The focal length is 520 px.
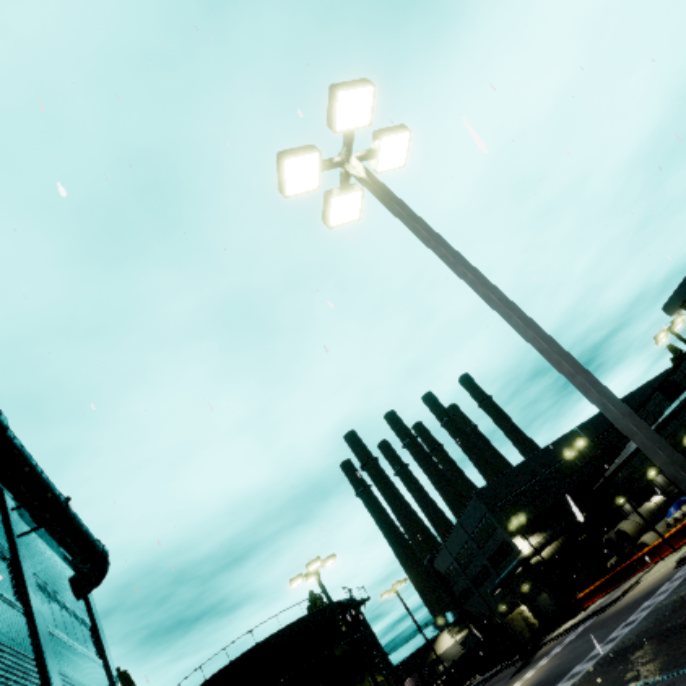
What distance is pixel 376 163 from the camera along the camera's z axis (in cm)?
901

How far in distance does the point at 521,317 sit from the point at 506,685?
151 ft

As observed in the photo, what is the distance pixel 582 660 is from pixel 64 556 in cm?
2499

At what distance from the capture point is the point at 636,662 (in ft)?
57.2

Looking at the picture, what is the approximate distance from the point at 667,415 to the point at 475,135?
50.1m

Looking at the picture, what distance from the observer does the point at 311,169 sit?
8.37m

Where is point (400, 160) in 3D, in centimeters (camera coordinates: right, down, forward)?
(106, -326, 924)

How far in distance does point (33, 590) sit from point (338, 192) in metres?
15.1

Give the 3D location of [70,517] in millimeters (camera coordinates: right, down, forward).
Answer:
(-9004, 5800, 17700)

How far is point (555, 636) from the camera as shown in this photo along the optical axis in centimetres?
4518

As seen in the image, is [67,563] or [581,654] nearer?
[67,563]

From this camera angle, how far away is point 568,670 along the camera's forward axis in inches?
1025

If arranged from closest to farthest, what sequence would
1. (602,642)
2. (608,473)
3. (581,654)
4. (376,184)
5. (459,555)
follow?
(376,184), (602,642), (581,654), (608,473), (459,555)

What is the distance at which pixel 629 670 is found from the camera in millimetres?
17094

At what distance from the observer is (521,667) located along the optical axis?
45672 millimetres

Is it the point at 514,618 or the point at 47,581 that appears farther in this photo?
the point at 514,618

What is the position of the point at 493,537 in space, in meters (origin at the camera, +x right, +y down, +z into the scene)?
(17.08, 21.65, 57.14)

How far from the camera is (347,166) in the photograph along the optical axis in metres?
8.62

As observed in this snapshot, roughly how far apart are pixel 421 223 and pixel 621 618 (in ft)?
102

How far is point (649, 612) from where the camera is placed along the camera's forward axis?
2416cm

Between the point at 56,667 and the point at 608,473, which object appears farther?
the point at 608,473

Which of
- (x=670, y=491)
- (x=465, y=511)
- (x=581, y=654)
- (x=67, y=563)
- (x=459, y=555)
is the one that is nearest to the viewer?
(x=67, y=563)

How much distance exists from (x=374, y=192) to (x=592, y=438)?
6409 cm
